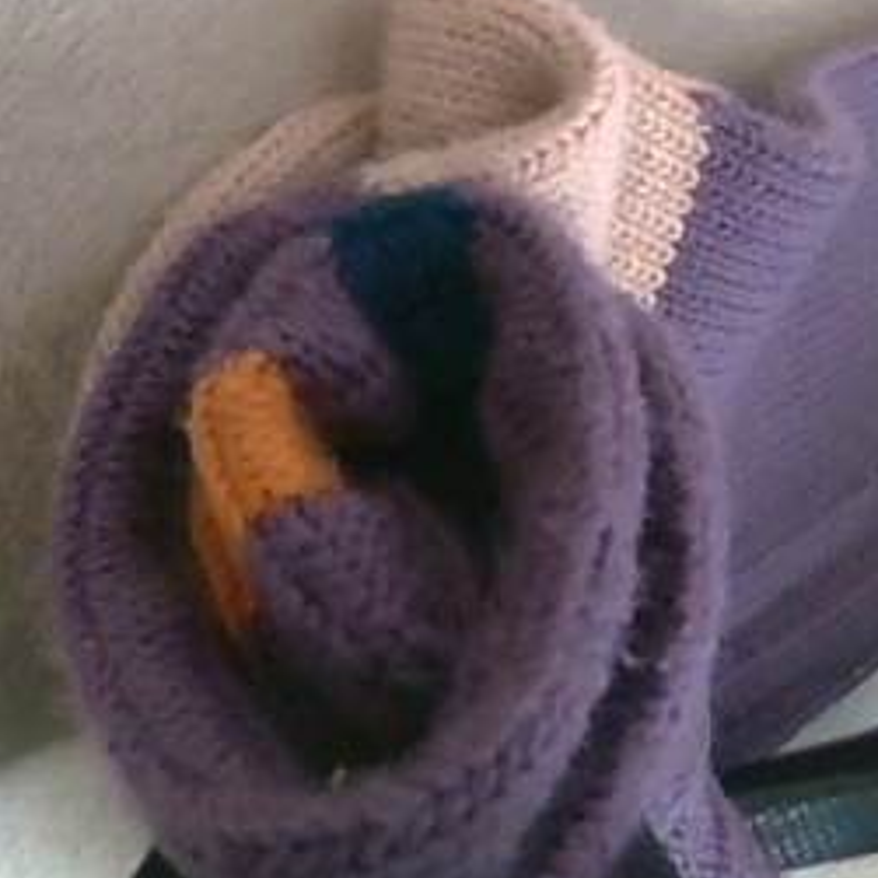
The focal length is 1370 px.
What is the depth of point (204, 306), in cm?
8.1
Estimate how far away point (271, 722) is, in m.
0.069
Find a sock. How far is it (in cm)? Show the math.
Position in the image: (393, 522)
Edges: (105, 744), (722, 548)
Span in the image = sqrt((722 - 105)^2 + (744 - 548)^2) = 647 px
Physical span ≈ 3.4 cm
Distance = focal length * physical span / span in the image = 1370 * 3.4 / 647 = 7.2 cm
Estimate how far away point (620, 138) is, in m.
0.093
